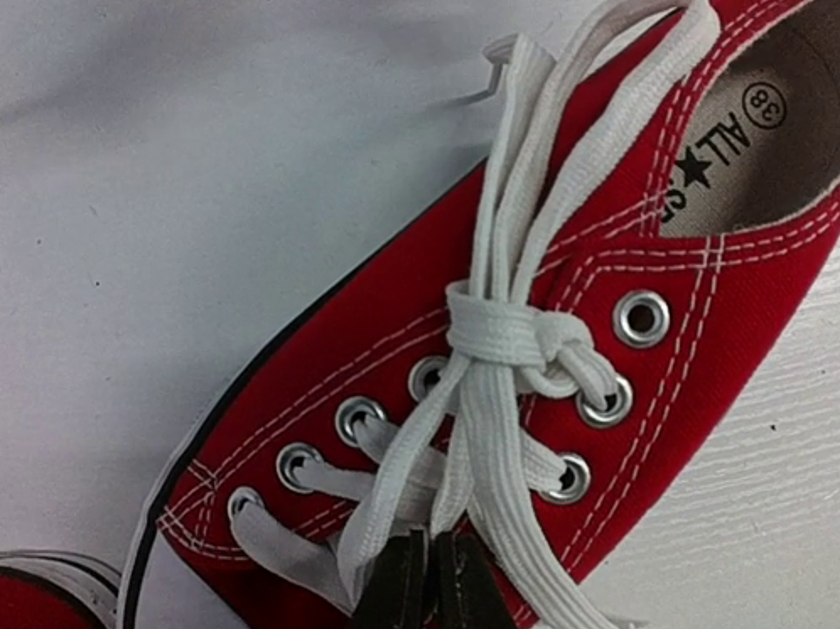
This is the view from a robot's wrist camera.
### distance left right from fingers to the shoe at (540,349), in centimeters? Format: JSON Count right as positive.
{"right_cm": 1.5}

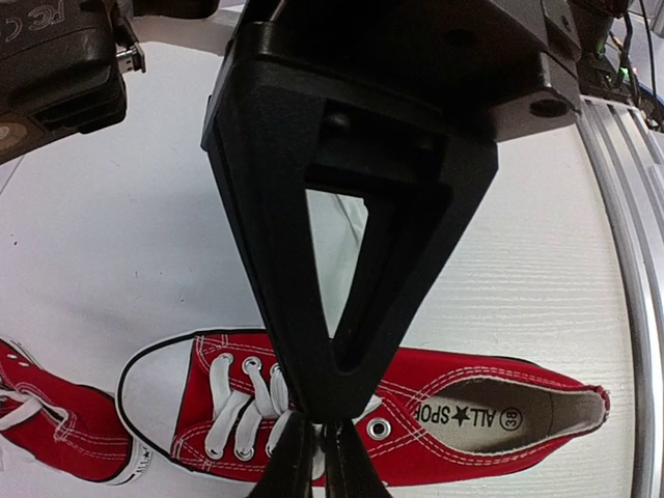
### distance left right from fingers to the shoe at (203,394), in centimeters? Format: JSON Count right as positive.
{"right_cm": -6.1}

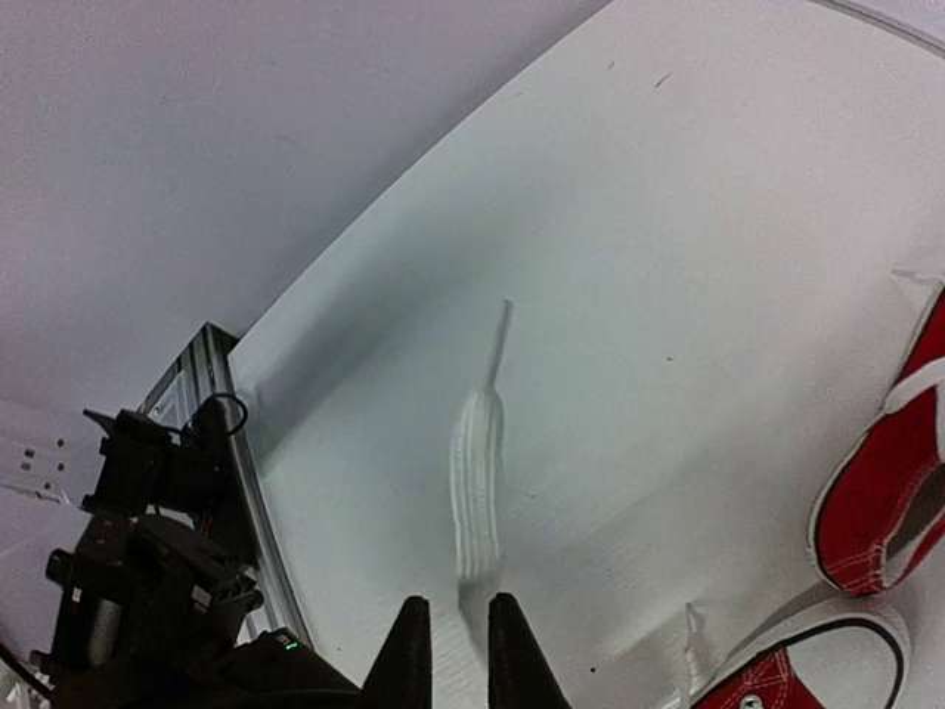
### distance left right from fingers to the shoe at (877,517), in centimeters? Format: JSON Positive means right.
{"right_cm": 17.1}

